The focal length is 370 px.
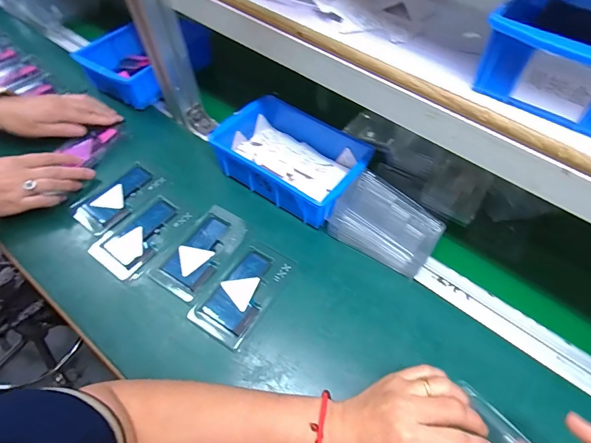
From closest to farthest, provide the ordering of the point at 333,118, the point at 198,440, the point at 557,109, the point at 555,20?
the point at 557,109
the point at 198,440
the point at 555,20
the point at 333,118

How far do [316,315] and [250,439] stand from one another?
0.151m

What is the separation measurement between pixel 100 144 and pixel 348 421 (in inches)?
21.08

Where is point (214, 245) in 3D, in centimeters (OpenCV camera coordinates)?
(-10.6, 3.2, 49.7)

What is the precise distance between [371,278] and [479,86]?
25.5cm

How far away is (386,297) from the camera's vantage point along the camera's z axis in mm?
450

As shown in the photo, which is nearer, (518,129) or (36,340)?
(518,129)

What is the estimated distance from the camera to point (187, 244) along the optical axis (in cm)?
49.6

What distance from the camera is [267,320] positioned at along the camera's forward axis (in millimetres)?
433

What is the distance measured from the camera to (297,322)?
16.98 inches

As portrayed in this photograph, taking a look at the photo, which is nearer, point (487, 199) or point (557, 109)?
point (557, 109)

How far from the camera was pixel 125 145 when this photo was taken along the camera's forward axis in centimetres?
61.2

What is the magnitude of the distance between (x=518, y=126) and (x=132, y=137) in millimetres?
557

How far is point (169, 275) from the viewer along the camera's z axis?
471 mm

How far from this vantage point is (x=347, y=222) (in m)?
0.465

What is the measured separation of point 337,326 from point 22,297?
587 mm

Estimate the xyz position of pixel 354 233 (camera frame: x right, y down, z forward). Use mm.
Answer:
(76, 16, 470)

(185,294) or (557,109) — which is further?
(185,294)

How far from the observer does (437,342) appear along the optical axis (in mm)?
414

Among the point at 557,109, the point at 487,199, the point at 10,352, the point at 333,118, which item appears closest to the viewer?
the point at 557,109

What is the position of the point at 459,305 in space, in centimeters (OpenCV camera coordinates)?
(20.4, 10.4, 44.4)

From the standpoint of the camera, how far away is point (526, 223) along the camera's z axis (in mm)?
492

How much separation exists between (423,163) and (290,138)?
0.208 metres
